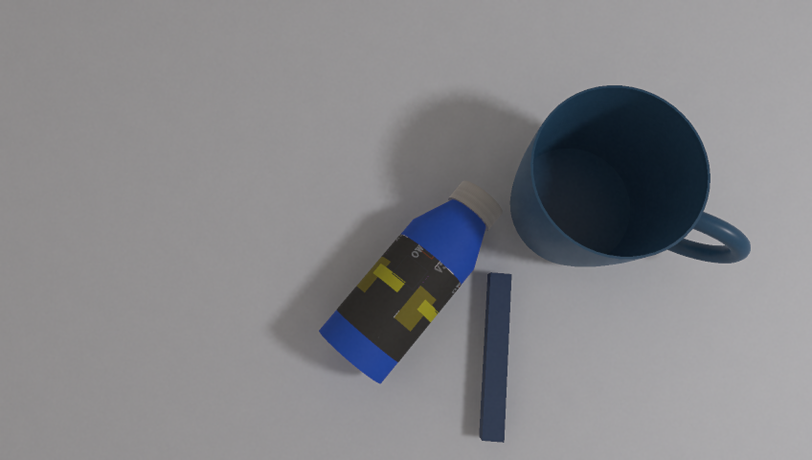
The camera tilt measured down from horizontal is 80 degrees.
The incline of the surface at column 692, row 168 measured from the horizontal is 89 degrees.
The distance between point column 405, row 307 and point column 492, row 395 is 8cm.
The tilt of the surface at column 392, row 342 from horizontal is 36 degrees.
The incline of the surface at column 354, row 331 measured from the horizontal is 15 degrees.
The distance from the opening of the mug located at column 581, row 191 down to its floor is 8cm.
